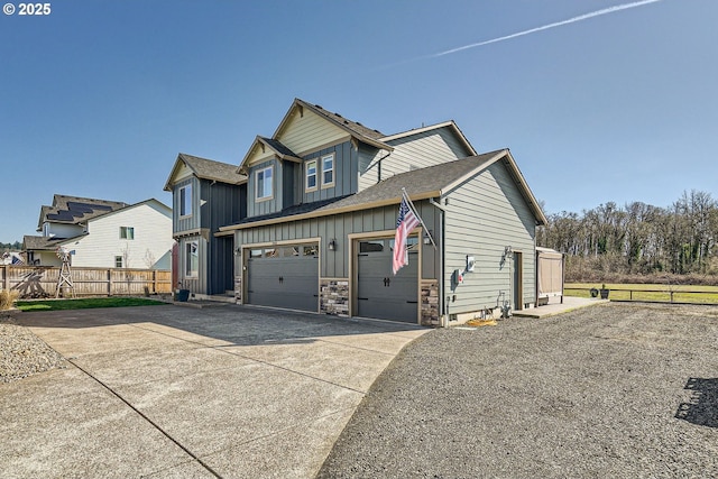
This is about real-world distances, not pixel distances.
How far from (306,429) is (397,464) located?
95cm

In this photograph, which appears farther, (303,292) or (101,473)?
(303,292)

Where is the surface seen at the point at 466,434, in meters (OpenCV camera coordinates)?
(0.93, 1.69, 3.22)

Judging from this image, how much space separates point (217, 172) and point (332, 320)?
36.3 ft

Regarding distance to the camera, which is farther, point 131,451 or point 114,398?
point 114,398

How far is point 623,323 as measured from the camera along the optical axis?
10.1 metres

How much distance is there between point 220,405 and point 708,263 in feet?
120

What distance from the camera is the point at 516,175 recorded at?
477 inches

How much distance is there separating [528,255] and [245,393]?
11.7 meters

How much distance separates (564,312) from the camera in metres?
12.7

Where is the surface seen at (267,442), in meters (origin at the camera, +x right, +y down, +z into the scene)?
(-0.75, 1.66, 3.05)

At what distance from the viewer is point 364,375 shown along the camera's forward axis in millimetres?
5008

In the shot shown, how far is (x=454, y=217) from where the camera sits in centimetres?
955

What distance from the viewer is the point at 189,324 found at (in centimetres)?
966

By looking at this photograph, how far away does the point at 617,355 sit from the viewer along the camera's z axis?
6.39 metres

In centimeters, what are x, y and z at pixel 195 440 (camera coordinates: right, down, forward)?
(-135, 166, 308)

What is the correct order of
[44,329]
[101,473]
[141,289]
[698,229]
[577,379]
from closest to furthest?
1. [101,473]
2. [577,379]
3. [44,329]
4. [141,289]
5. [698,229]

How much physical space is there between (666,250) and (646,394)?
37.3 metres

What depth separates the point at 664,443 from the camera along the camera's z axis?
3.08 metres

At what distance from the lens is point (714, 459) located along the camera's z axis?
2.80 meters

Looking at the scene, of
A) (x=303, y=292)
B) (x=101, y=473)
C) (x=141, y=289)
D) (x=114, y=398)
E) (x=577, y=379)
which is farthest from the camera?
(x=141, y=289)

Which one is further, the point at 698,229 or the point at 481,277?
the point at 698,229

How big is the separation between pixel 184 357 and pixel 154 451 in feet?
11.0
